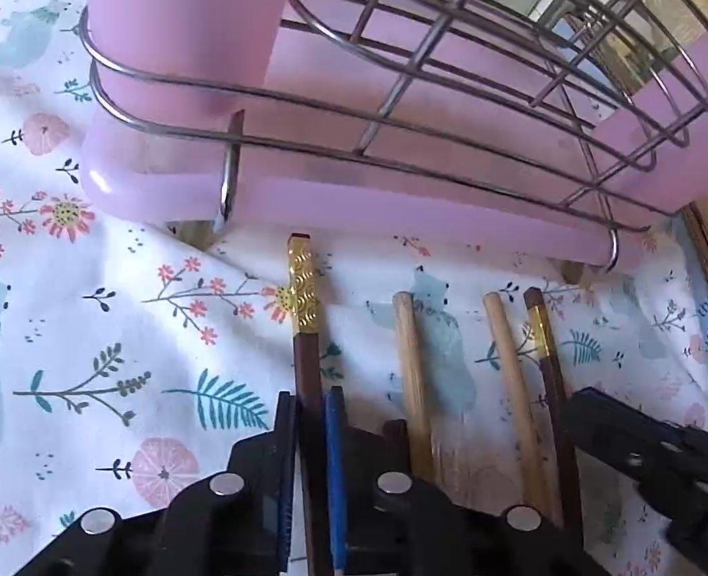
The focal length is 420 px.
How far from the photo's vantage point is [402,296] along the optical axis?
147mm

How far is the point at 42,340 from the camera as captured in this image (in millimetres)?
104

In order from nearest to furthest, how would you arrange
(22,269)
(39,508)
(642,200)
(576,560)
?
1. (576,560)
2. (39,508)
3. (22,269)
4. (642,200)

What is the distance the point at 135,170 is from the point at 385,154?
0.253 feet

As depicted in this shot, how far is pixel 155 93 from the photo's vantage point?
0.310ft

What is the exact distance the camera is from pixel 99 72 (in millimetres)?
93

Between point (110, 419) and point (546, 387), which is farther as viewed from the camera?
point (546, 387)

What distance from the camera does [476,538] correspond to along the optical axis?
71mm

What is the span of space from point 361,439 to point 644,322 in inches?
8.71

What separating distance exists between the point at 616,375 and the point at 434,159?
153 millimetres

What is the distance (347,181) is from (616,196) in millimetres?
116

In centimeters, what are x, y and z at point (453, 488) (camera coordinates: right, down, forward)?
(3.7, 7.0, 13.4)

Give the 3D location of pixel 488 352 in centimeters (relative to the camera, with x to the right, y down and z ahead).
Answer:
(5.4, 2.5, 16.1)

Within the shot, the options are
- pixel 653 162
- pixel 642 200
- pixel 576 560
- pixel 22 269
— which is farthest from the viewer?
pixel 642 200

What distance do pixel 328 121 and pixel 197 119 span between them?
0.041 metres

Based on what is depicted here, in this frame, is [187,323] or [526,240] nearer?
[187,323]

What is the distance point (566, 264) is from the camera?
0.204 metres

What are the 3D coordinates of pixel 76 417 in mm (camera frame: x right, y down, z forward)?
(-81, 38, 100)

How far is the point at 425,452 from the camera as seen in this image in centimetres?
12.6

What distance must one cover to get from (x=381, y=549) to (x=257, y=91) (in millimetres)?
107

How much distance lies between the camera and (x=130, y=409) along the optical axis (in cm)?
10.8

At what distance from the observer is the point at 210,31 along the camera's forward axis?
0.081 m
